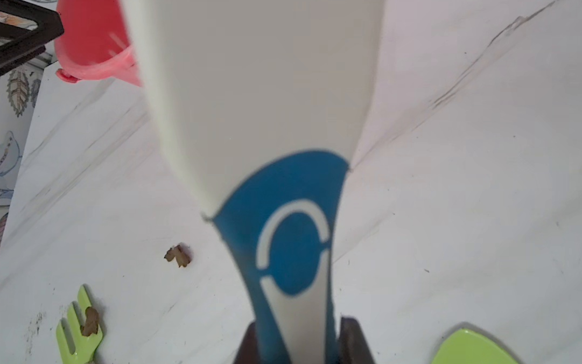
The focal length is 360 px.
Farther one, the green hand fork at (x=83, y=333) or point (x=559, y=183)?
The green hand fork at (x=83, y=333)

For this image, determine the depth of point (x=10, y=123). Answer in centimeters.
72.7 cm

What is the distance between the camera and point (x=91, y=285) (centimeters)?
49.8 cm

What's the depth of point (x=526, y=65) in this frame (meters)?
0.272 m

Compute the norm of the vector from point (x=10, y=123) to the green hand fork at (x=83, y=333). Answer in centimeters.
49.2 cm

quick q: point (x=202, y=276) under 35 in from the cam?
Yes

